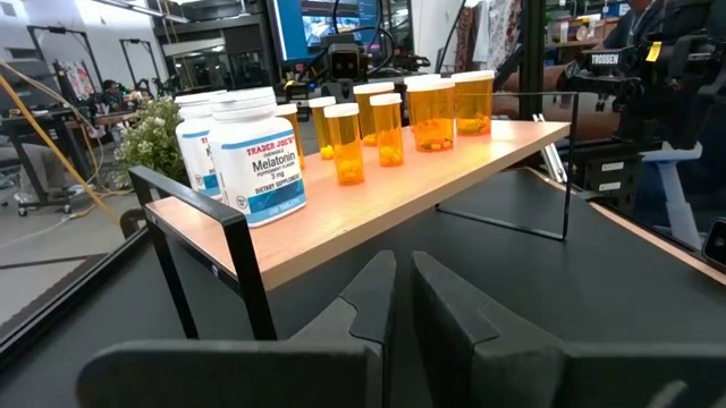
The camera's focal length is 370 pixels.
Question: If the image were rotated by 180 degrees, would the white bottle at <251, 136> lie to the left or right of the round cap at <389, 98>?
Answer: right

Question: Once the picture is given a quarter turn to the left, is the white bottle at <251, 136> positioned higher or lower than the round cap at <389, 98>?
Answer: lower

